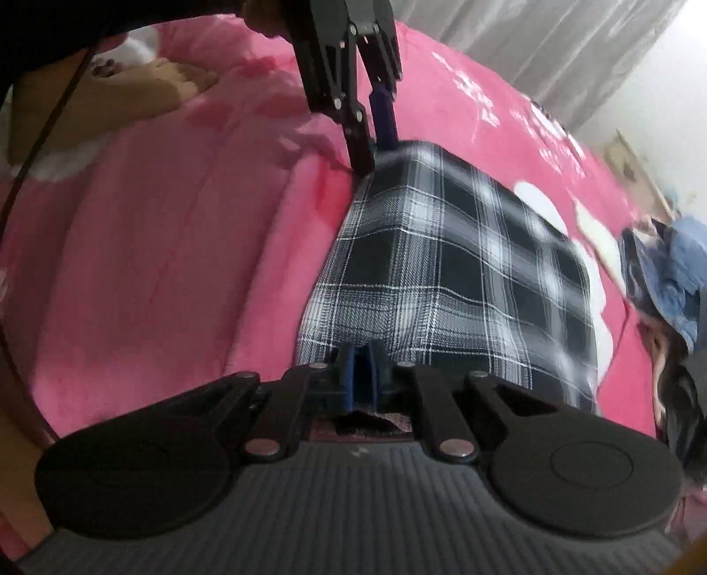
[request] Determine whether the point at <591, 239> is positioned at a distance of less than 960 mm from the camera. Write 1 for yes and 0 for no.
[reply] 1
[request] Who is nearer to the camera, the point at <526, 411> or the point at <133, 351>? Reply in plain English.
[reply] In this photo, of the point at <526, 411> and the point at <133, 351>, the one closer to the camera is the point at <526, 411>.
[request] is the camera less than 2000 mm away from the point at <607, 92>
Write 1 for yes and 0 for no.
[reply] 1
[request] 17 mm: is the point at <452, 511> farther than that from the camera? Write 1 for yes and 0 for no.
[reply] 1
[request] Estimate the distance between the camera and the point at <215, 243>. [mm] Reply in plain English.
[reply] Measured from the camera, the point at <215, 243> is 177 mm away.
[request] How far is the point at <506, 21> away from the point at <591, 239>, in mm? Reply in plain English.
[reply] The segment joining the point at <506, 21> and the point at <591, 239> has a length of 1179 mm.
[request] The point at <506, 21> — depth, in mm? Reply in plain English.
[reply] The camera sees the point at <506, 21> at a depth of 956 mm.
